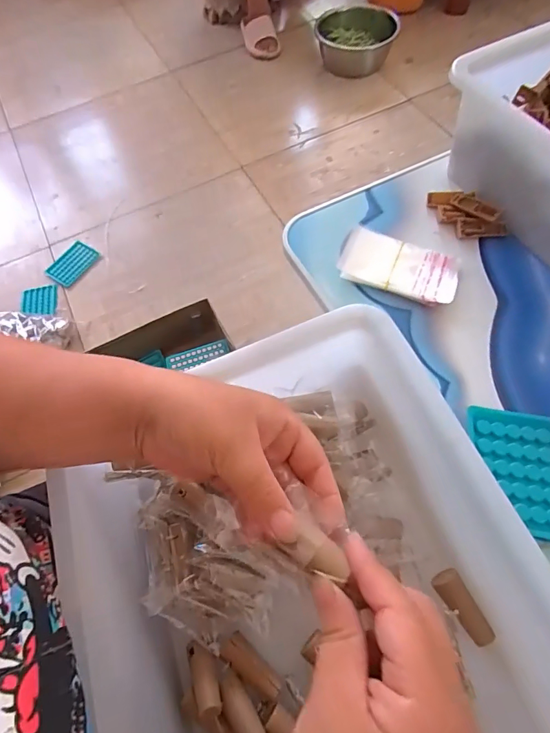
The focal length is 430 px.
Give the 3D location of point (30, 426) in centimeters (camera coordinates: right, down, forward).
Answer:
(-14.9, 3.6, 25.7)

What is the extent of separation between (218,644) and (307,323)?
0.260m

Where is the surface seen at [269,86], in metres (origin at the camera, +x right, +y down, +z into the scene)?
(-0.022, -0.994, 1.468)

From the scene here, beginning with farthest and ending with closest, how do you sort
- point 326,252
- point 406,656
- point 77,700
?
1. point 326,252
2. point 77,700
3. point 406,656

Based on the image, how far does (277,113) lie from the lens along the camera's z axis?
1.393 m

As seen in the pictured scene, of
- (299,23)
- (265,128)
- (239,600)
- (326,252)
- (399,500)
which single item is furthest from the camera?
(299,23)

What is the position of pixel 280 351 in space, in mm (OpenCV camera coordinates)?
(4, -13, 352)

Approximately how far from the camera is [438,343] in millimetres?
410

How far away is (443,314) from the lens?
1.346 feet

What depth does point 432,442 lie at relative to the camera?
0.362 meters

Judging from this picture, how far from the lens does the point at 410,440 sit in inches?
14.75

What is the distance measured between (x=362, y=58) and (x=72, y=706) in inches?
68.63

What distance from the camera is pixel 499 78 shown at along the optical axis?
0.427 meters

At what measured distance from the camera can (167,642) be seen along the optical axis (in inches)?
13.89

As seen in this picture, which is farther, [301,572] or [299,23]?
[299,23]

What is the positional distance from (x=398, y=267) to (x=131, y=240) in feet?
3.160

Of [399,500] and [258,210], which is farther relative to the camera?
[258,210]

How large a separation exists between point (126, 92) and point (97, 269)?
79.4 centimetres

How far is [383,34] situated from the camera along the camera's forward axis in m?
1.503

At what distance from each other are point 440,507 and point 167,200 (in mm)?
1163

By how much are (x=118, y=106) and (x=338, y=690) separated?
5.629ft

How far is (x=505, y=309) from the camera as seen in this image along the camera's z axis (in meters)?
0.421

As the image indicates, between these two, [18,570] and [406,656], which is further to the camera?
[18,570]
